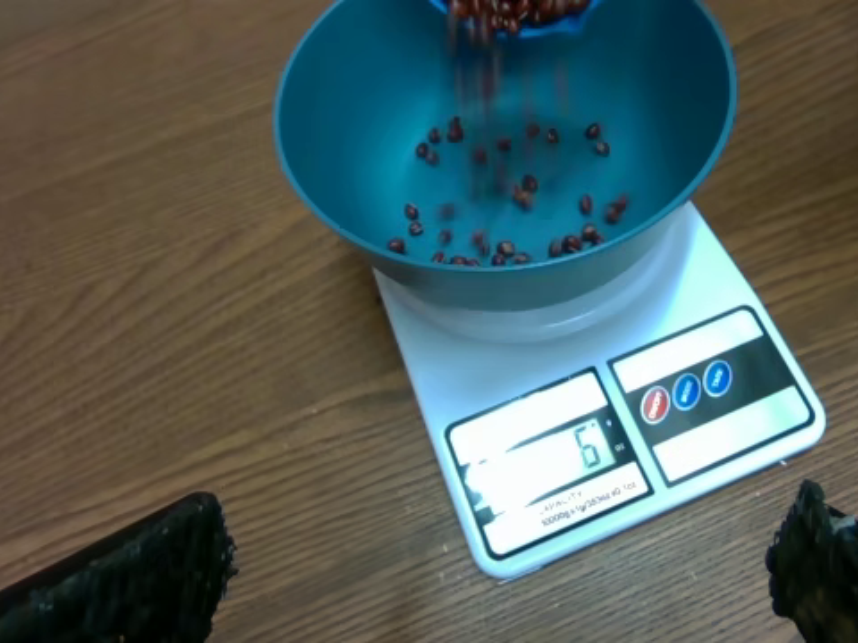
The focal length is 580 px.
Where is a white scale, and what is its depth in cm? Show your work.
Position in the image: (612, 400)
Edge pixels: (430, 432), (761, 308)
Size in the image = sqrt((761 - 430)**2 + (432 - 308)**2) = 353 px
Physical size ~ 14.9 cm
Depth = focal length * physical size / size in the image = 580 * 14.9 / 353 = 24.5 cm
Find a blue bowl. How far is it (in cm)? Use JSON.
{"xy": [365, 91], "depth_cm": 25.8}
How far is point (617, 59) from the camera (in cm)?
26.4
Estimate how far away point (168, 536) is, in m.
0.080
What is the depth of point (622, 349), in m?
0.245
